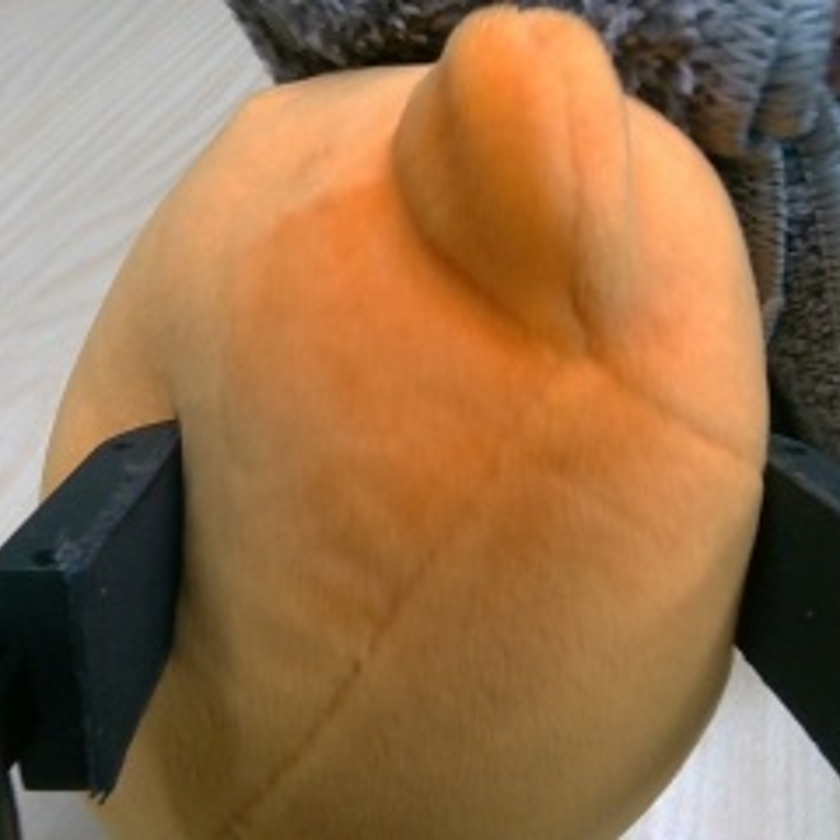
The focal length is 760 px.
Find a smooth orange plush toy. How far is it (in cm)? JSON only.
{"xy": [432, 309], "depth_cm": 7.4}
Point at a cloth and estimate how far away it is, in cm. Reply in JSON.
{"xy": [719, 61], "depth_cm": 10.7}
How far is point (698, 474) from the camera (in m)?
0.074
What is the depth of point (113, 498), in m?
0.074
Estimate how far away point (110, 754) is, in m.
0.071
